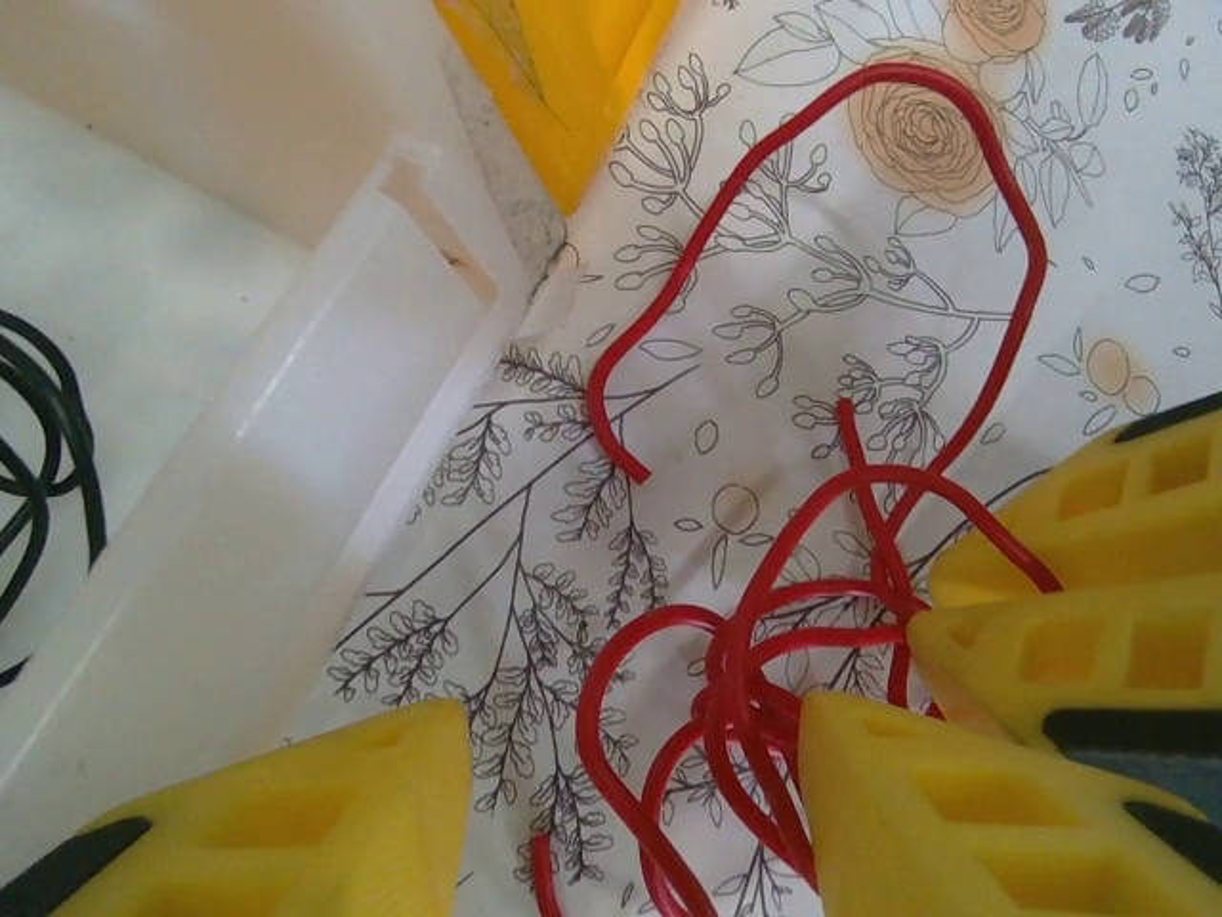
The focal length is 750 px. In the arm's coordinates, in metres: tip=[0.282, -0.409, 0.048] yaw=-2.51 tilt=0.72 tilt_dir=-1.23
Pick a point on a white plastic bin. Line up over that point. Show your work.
White plastic bin: at (308, 115)
Spot straight below the gripper: (592, 713)
Offset right in the image: about -0.042 m
Offset up in the image: about 0.073 m
Image right, in the arm's axes = (cos(yaw), sin(yaw)) = (cos(-2.51), sin(-2.51)) = (-0.807, -0.590)
Image up, in the arm's axes = (-sin(yaw), cos(yaw)) = (0.590, -0.807)
Move = offset right * image right + offset up * image up = -0.042 * (-0.807, -0.590) + 0.073 * (0.590, -0.807) = (0.077, -0.034) m
New position = tip + move = (0.282, -0.409) + (0.077, -0.034) = (0.359, -0.443) m
Distance to move = sqrt(0.077^2 + (-0.034)^2) = 0.084 m
Already lined up (within 0.02 m)? 0.084 >= 0.02, so no
